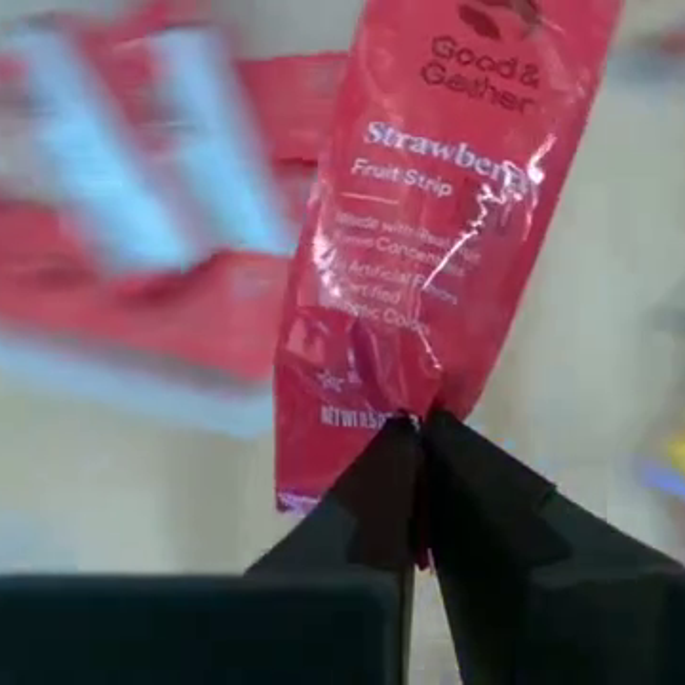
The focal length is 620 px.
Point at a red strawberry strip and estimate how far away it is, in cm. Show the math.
Location: (430, 229)
Endpoints: (305, 211), (527, 278)
Size in the image = √((527 − 305)² + (278 − 211)²) = 232 px
Physical size ≈ 3.8 cm
Depth = focal length × physical size / size in the image = 620 × 3.8 / 232 = 10.2 cm
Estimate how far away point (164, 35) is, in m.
0.26
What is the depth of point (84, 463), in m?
0.25
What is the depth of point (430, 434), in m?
0.10
